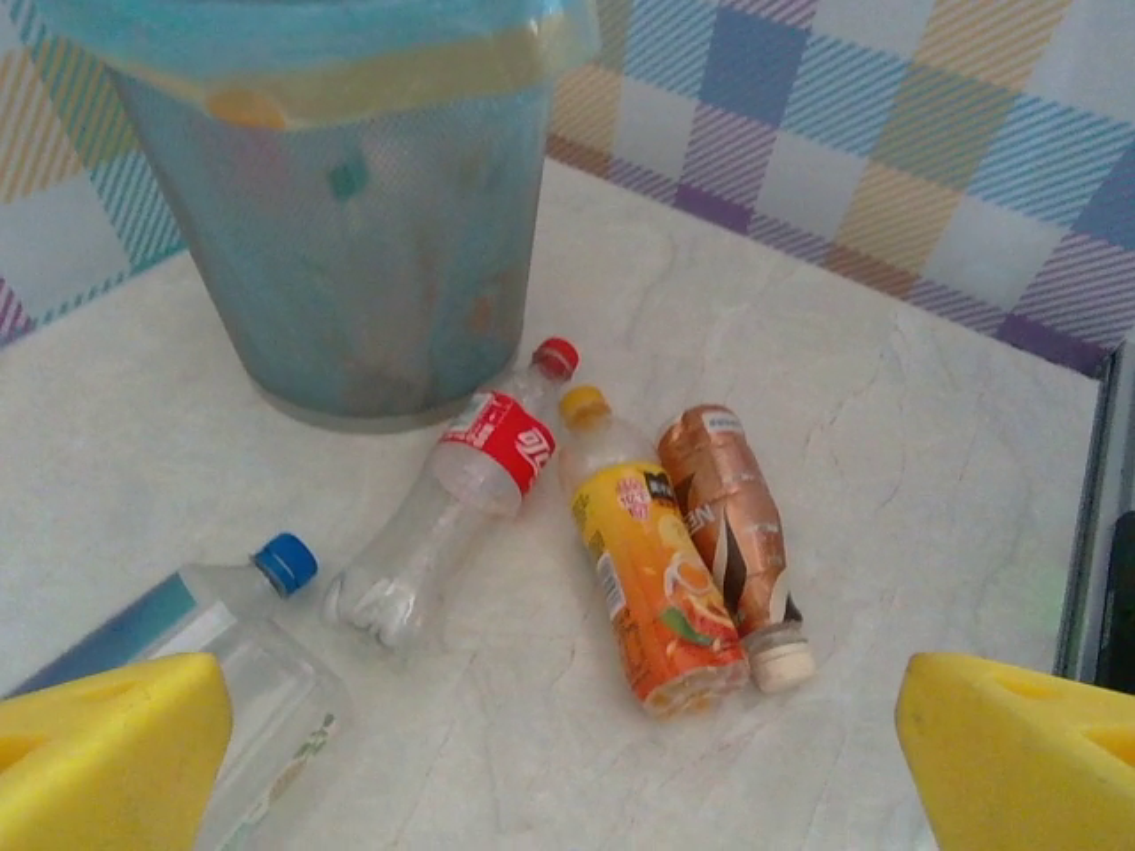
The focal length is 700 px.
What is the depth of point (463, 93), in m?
0.286
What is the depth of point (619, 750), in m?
0.354
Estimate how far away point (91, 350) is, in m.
0.512
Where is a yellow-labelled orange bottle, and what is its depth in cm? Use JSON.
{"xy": [683, 656], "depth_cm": 32.8}
